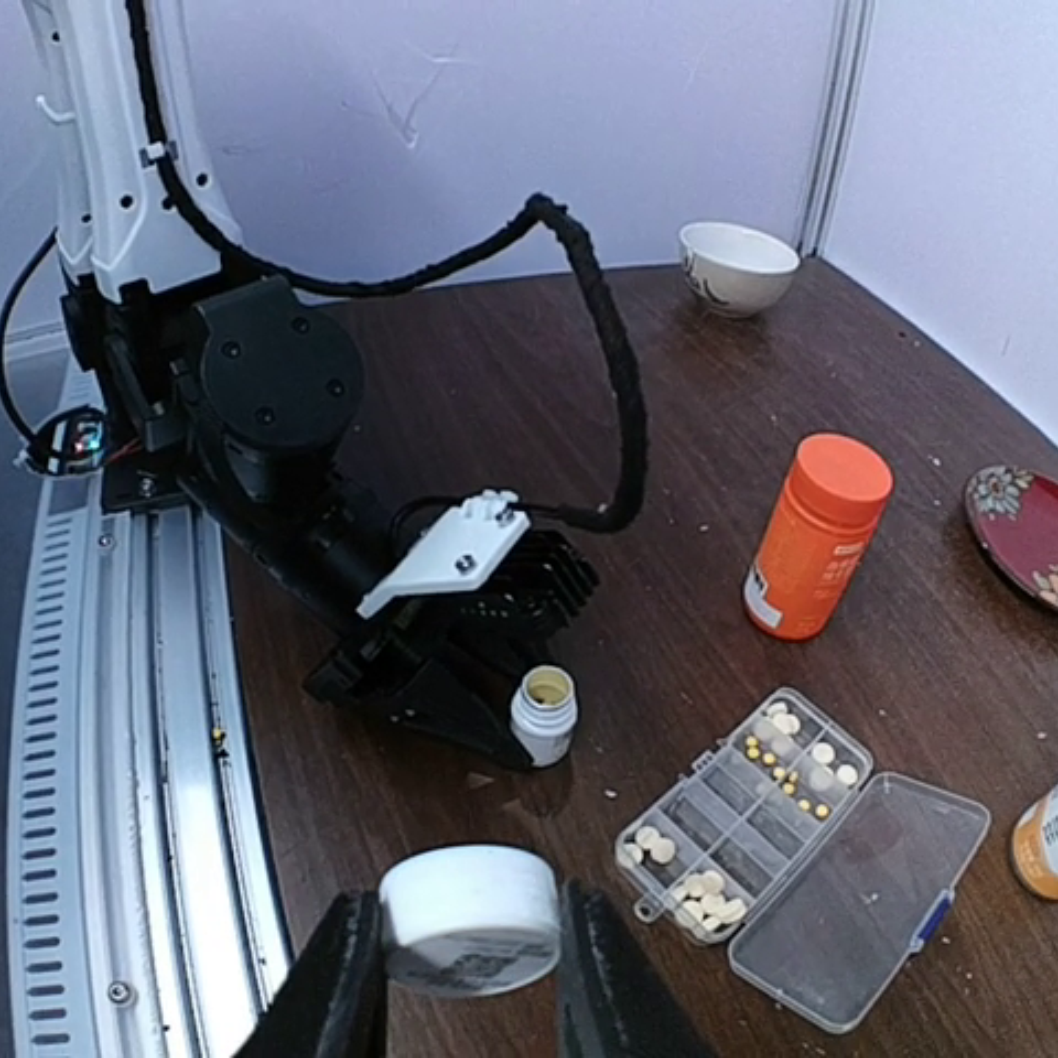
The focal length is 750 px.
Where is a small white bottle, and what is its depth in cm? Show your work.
Pixel: (545, 704)
Edge pixels: (512, 716), (576, 716)
Span in the image = 576 − 512 = 64 px
True span ≈ 2.8 cm
Distance from the camera = focal length × true span / span in the image = 750 × 2.8 / 64 = 32.8 cm
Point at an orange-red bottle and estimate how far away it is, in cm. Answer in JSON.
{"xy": [838, 486], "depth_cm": 32.3}
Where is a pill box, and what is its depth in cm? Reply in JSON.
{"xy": [849, 891], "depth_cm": 26.6}
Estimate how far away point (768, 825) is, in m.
0.298
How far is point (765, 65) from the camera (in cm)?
67.6
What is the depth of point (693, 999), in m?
0.253
